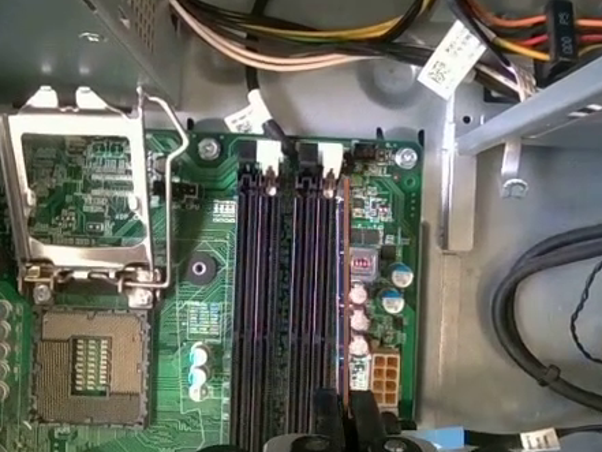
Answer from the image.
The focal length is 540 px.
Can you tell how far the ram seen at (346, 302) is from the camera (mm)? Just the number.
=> 189
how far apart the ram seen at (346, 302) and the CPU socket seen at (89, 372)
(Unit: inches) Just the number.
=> 3.8
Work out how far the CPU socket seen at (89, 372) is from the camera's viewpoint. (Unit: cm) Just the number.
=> 19.3
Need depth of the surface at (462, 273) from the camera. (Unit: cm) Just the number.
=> 21.3
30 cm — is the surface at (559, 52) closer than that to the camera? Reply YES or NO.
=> YES.
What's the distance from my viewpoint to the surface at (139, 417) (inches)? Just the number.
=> 7.5
